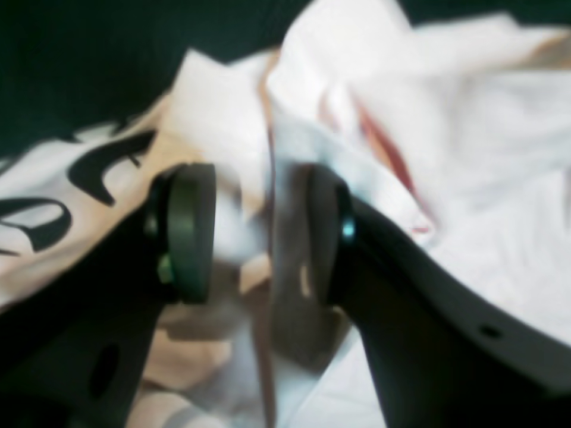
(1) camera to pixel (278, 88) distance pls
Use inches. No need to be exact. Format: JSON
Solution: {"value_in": 4}
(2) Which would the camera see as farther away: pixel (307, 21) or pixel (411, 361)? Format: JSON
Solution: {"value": "pixel (307, 21)"}
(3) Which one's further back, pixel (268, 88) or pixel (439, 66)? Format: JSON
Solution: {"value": "pixel (439, 66)"}
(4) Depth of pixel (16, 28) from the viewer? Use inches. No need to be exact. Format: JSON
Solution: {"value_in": 5}
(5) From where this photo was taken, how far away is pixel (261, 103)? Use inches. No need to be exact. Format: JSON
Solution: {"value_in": 5}
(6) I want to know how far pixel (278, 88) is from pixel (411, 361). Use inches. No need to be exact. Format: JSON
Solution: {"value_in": 3}
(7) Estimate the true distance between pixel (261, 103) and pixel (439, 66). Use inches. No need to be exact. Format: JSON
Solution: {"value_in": 3}
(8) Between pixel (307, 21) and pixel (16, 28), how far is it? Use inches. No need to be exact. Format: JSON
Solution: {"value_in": 4}
